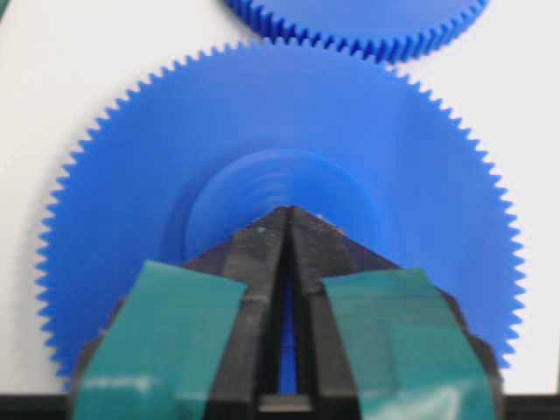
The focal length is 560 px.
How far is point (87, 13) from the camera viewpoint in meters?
0.176

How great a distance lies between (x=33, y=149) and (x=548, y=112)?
157 mm

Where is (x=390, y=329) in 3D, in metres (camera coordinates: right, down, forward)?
(0.016, 0.017, 0.075)

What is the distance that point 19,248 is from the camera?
157mm

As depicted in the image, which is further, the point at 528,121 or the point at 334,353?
the point at 528,121

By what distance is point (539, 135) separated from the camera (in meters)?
0.169

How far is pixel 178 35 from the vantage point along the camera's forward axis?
17.5cm

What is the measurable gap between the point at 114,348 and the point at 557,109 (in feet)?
0.514

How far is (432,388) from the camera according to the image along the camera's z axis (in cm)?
6.3

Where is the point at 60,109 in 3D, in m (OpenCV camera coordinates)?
(-0.063, -0.029, 0.167)

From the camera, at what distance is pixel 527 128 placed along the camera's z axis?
6.68 inches

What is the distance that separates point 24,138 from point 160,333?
11.5cm

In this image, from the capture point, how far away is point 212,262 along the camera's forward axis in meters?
0.104

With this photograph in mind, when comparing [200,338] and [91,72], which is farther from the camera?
[91,72]

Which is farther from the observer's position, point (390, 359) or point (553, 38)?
point (553, 38)

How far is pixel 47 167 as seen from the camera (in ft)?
0.535

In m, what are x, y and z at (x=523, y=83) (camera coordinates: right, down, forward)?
(0.079, -0.039, 0.174)

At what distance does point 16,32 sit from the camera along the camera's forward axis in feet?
0.567
